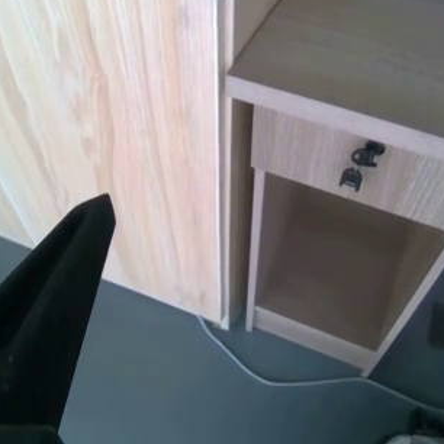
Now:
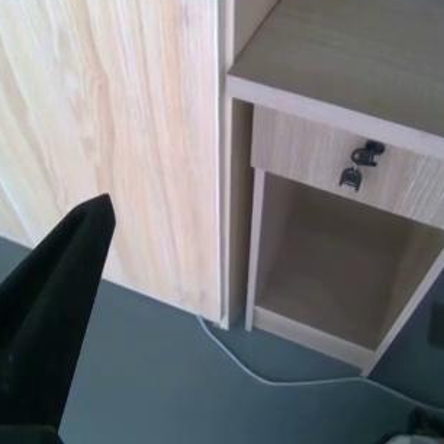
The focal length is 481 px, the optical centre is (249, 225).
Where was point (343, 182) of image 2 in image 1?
[343, 182]
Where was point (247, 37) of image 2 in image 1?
[247, 37]
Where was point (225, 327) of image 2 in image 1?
[226, 327]
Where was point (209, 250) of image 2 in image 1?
[209, 250]
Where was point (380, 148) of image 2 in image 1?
[381, 149]
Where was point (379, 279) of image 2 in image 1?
[379, 279]
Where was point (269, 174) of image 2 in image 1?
[269, 175]
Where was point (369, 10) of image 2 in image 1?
[369, 11]
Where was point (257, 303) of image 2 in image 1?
[257, 304]
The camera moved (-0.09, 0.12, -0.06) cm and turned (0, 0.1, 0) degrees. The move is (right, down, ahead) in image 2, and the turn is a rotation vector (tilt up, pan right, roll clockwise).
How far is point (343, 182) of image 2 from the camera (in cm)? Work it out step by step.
Match in image 1: (343, 182)
Lens distortion: small
Without the rotation = (343, 182) rotated by (0, -0.1, 0) degrees = (342, 182)
Disparity in x = 342 − 343 = -1 px, too small to triangulate
Depth by eye ≈ 53.4 cm
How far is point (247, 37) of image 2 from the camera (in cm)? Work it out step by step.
Match in image 1: (247, 37)
Lens distortion: small
Without the rotation = (247, 37) rotated by (0, -0.1, 0) degrees = (246, 37)
Disparity in x = 246 − 247 = -1 px, too small to triangulate
Depth by eye ≈ 51.8 cm
